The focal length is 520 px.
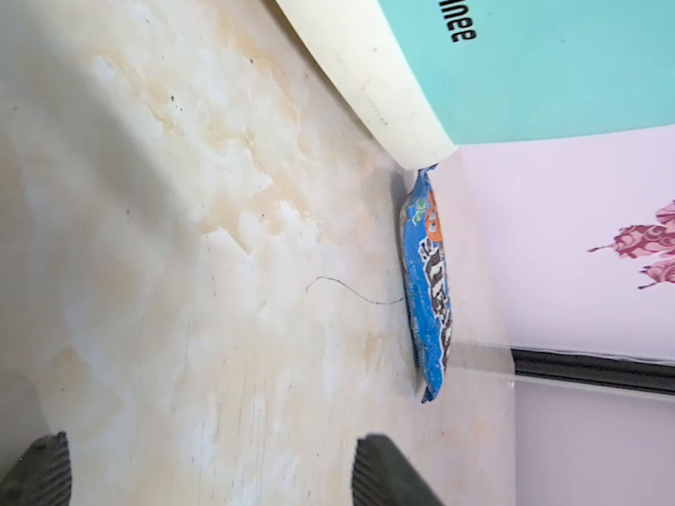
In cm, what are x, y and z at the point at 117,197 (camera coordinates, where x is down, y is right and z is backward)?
(-1.1, -4.8, -10.7)

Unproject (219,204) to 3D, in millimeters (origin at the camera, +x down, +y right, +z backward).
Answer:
(-13, -34, -147)

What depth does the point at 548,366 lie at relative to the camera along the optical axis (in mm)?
949

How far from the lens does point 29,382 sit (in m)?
0.088

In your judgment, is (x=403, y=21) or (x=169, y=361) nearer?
(x=169, y=361)

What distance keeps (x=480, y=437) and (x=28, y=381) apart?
0.572m

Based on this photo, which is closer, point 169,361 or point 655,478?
point 169,361

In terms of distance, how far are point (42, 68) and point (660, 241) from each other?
72.4 cm

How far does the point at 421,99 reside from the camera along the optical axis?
223 mm

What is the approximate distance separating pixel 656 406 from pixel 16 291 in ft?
3.151

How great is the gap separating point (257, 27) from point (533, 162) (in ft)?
1.629

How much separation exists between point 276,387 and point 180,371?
0.055m

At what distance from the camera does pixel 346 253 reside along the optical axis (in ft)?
0.810

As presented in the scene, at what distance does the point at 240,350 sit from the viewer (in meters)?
0.159

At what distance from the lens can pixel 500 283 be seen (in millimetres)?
793

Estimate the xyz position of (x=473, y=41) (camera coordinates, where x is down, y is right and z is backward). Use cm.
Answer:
(-6.9, 4.5, -19.1)

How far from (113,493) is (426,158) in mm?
212

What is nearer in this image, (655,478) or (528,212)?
(528,212)

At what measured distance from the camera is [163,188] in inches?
4.83

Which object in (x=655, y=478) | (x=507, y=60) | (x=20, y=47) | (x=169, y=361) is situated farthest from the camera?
(x=655, y=478)

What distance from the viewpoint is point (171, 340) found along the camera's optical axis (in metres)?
0.127

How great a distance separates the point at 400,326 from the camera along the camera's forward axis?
1.084 ft

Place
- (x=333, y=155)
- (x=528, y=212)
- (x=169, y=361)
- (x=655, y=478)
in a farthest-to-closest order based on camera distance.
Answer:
1. (x=655, y=478)
2. (x=528, y=212)
3. (x=333, y=155)
4. (x=169, y=361)
